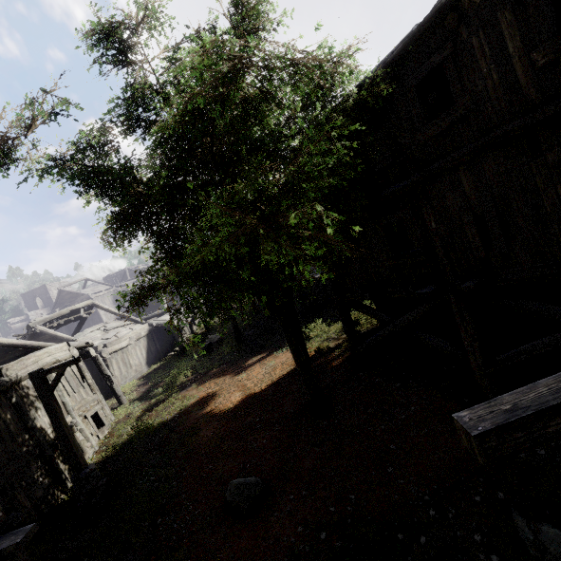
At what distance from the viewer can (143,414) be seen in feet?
48.8

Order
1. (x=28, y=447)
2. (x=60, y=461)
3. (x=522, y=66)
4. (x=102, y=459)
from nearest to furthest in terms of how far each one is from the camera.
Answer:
(x=522, y=66) → (x=28, y=447) → (x=60, y=461) → (x=102, y=459)

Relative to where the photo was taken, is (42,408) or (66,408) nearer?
(42,408)

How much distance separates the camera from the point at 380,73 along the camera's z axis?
754 centimetres

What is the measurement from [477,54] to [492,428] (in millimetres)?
7264

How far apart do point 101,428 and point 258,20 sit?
1786cm

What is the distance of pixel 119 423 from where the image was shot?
15.2 m

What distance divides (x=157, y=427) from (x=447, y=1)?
54.0ft

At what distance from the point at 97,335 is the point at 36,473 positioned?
12.6 meters

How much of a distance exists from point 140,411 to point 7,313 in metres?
61.2

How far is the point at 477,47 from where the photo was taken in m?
5.89

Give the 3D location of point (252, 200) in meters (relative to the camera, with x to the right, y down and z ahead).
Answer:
(-0.51, -1.43, 5.44)

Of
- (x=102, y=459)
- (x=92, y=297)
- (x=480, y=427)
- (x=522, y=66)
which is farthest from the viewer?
(x=92, y=297)

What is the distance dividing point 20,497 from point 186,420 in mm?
5647

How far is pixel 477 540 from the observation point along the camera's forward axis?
17.0ft

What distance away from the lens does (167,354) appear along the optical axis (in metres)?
25.1

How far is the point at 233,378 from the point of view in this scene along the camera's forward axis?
1587cm

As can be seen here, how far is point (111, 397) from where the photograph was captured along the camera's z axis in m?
19.9

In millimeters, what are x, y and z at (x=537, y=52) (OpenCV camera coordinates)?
(4309, -3819, 5190)

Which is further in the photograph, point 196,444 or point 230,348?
point 230,348

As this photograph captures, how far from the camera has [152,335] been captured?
2468 cm

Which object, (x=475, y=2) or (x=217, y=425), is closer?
(x=475, y=2)

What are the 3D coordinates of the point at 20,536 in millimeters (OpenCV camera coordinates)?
(-5014, 4938, 5739)
